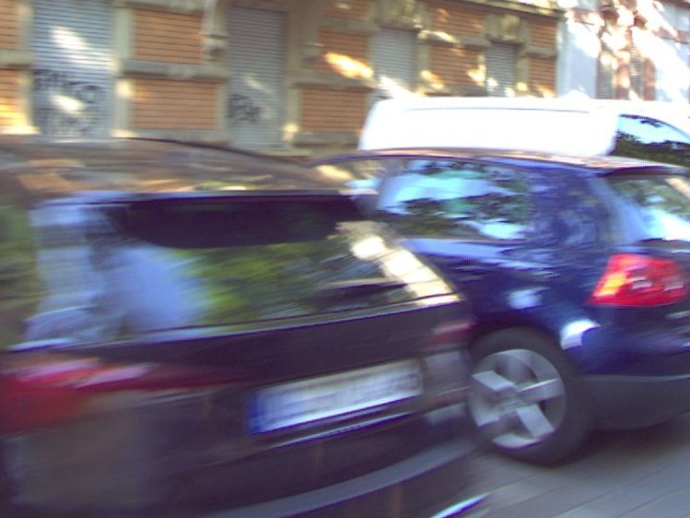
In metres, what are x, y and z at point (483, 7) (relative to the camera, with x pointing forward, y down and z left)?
(15.68, -4.18, -2.39)

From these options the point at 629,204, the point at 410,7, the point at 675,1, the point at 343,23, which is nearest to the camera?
the point at 629,204

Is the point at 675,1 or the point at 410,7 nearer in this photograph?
the point at 410,7

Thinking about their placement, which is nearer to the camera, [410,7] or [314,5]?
[314,5]

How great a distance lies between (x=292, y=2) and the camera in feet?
41.7

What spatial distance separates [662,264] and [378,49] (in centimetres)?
1047

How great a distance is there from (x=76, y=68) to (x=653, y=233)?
8096 millimetres

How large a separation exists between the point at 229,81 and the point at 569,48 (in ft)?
26.4

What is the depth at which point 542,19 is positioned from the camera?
17.0 metres

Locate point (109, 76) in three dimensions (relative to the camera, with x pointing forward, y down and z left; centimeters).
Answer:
(1095, -216, 291)

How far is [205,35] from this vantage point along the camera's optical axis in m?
11.7

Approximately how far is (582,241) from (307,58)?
29.9 feet

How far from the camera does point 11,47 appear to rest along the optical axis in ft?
32.3

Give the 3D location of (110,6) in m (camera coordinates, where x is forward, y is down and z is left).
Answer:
(10.84, -2.96, 2.89)

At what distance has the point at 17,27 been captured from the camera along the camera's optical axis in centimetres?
988

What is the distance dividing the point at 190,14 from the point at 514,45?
7.29 m

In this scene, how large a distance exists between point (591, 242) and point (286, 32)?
9.17 m

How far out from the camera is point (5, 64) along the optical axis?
9836 mm

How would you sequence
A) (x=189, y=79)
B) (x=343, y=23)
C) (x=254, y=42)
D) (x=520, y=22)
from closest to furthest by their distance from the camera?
(x=189, y=79) → (x=254, y=42) → (x=343, y=23) → (x=520, y=22)

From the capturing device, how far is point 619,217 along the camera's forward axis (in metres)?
4.35

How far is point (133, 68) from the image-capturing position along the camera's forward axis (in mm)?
10913

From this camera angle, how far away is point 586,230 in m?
4.42

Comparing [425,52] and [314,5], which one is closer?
[314,5]
